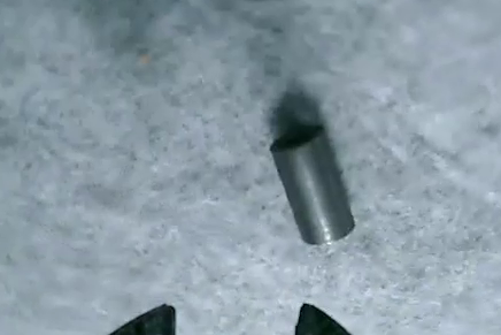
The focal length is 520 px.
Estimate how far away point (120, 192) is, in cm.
17.8
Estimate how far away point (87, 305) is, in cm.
20.3
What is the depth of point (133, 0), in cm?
15.1
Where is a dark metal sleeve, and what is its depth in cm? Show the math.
Position in the image: (302, 152)
Edges: (294, 128), (333, 241)
Size in pixels = sqrt((333 - 294)^2 + (241 - 128)^2) = 120 px
Real size: about 3.8 cm
Depth = focal length * real size / size in pixels = 520 * 3.8 / 120 = 16.5 cm
